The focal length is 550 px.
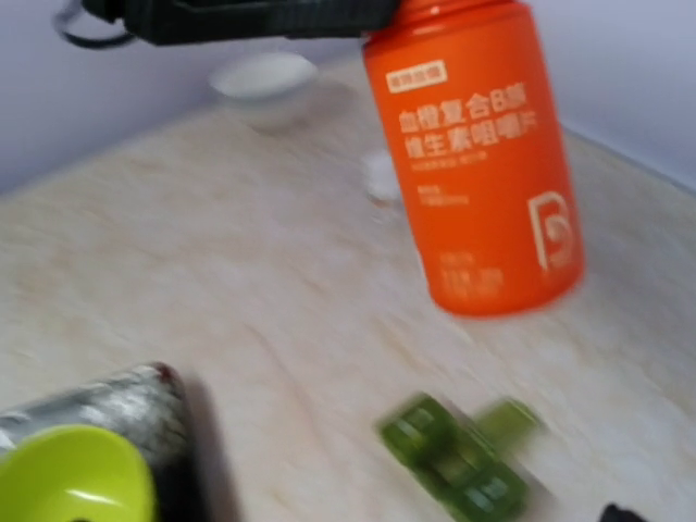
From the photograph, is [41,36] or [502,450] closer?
[502,450]

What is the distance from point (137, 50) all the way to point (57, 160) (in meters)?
0.191

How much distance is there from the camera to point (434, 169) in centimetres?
15.6

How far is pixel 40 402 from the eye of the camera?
1.204 ft

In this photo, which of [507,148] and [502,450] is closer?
[507,148]

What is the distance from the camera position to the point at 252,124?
654 millimetres

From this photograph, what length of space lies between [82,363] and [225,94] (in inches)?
14.48

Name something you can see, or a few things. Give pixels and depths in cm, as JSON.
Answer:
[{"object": "bottle", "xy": [479, 163], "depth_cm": 14.9}, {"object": "blurred pillbox", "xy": [462, 462], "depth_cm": 31.0}]

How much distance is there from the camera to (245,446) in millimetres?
343

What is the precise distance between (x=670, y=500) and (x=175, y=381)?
314 millimetres

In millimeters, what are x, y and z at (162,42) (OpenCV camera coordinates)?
(-54, -65, 155)

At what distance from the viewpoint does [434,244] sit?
168 mm

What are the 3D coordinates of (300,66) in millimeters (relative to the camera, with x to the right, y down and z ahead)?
(-52, -243, 671)

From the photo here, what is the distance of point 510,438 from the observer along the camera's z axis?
0.305 m

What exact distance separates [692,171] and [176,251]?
516 mm

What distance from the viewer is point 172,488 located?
30.1 cm

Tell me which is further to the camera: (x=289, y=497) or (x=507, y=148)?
(x=289, y=497)

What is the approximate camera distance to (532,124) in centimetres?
14.4
